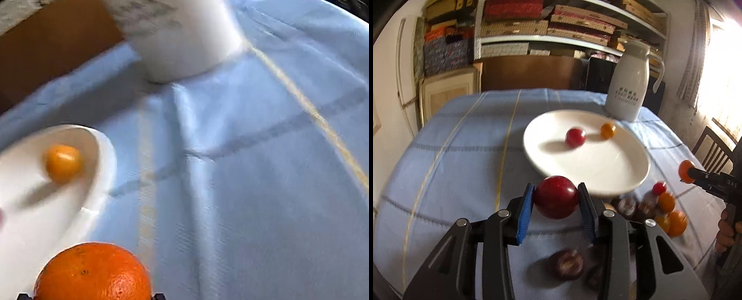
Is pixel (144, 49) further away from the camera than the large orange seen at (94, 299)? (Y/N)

Y

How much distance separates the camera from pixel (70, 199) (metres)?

0.283 m

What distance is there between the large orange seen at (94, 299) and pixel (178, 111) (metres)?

0.257 m

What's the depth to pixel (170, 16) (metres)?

0.348 m

